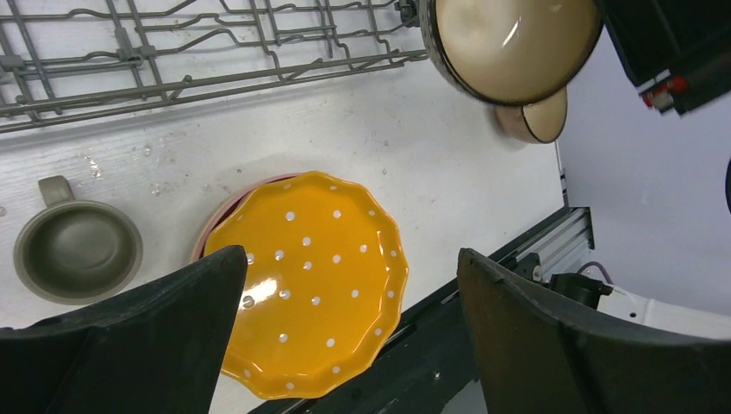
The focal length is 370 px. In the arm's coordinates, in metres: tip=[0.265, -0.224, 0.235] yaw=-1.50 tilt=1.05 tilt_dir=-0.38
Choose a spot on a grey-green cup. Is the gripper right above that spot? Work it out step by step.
Grey-green cup: at (77, 254)
Where the gripper would land: (222, 234)
Gap right in the image: about -0.091 m
Gap up in the image: about -0.015 m
Image right, in the arm's axes = (cos(yaw), sin(yaw)) = (cos(-1.50), sin(-1.50)) = (0.071, -0.997)
Image up, in the arm's axes = (-sin(yaw), cos(yaw)) = (0.997, 0.071)
Move = gap right * image right + gap up * image up = -0.091 * (0.071, -0.997) + (-0.015) * (0.997, 0.071) = (-0.021, 0.090) m
Target = tip + move = (0.265, -0.224) + (-0.021, 0.090) = (0.244, -0.134) m
Length of the move = sqrt((-0.021)^2 + 0.090^2) = 0.092 m
Lined up (within 0.02 m)? 0.092 >= 0.02, so no
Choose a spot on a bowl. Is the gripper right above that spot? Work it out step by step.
Bowl: at (509, 47)
Where the gripper would land: (222, 234)
Gap right in the image: about 0.128 m
Gap up in the image: about 0.122 m
Image right, in the arm's axes = (cos(yaw), sin(yaw)) = (cos(-1.50), sin(-1.50)) = (0.071, -0.997)
Image up, in the arm's axes = (-sin(yaw), cos(yaw)) = (0.997, 0.071)
Move = gap right * image right + gap up * image up = 0.128 * (0.071, -0.997) + 0.122 * (0.997, 0.071) = (0.131, -0.119) m
Target = tip + move = (0.265, -0.224) + (0.131, -0.119) = (0.396, -0.343) m
Length of the move = sqrt(0.131^2 + (-0.119)^2) = 0.177 m
Lined up (within 0.02 m)? 0.177 >= 0.02, so no
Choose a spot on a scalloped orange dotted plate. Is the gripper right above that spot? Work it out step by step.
Scalloped orange dotted plate: at (313, 228)
Where the gripper would land: (222, 234)
Gap right in the image: about 0.079 m
Gap up in the image: about 0.002 m
Image right, in the arm's axes = (cos(yaw), sin(yaw)) = (cos(-1.50), sin(-1.50)) = (0.071, -0.997)
Image up, in the arm's axes = (-sin(yaw), cos(yaw)) = (0.997, 0.071)
Move = gap right * image right + gap up * image up = 0.079 * (0.071, -0.997) + 0.002 * (0.997, 0.071) = (0.008, -0.079) m
Target = tip + move = (0.265, -0.224) + (0.008, -0.079) = (0.273, -0.303) m
Length of the move = sqrt(0.008^2 + (-0.079)^2) = 0.079 m
Lined up (within 0.02 m)? 0.079 >= 0.02, so no
